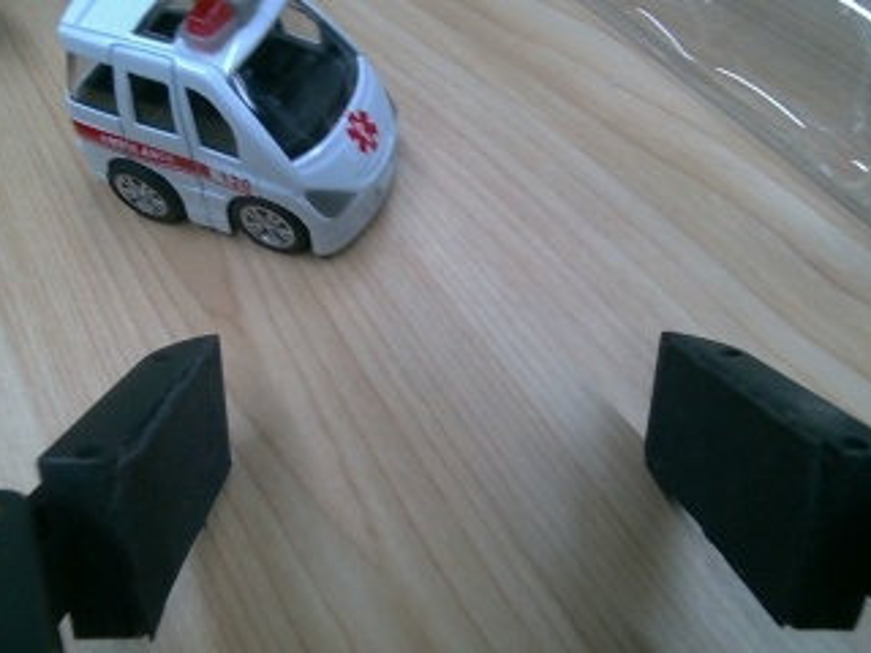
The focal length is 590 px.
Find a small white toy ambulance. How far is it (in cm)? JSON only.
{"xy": [235, 115], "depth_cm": 10.3}
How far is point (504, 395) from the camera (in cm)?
11.0
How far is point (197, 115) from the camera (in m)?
0.106
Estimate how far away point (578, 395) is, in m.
0.109
